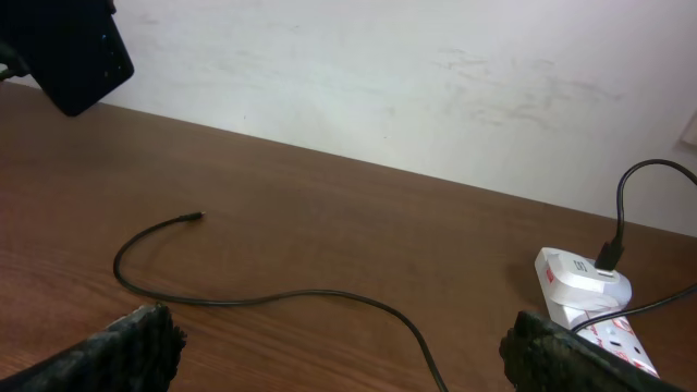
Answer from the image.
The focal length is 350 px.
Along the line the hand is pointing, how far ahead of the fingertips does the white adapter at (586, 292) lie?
18.5 centimetres in the pointing direction.
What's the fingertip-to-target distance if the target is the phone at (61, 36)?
Close to 31.3 centimetres.
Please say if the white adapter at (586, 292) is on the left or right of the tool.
Right, as far as I can tell.
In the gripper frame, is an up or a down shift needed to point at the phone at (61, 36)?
You'd move up.
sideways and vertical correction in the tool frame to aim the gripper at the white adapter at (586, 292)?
Move 22.0 centimetres right and 14.4 centimetres down.
